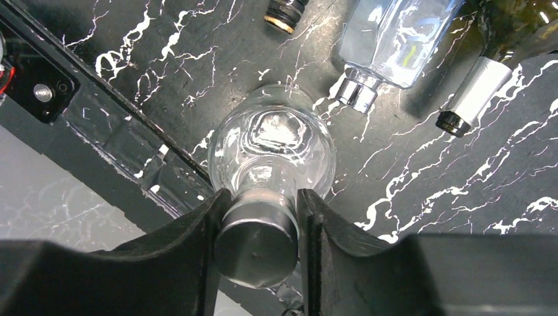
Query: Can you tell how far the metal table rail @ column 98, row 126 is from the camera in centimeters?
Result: 33.9
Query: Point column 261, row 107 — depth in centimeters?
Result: 18.2
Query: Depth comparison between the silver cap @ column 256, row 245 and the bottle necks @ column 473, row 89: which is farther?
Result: bottle necks
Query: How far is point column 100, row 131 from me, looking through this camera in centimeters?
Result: 34.1
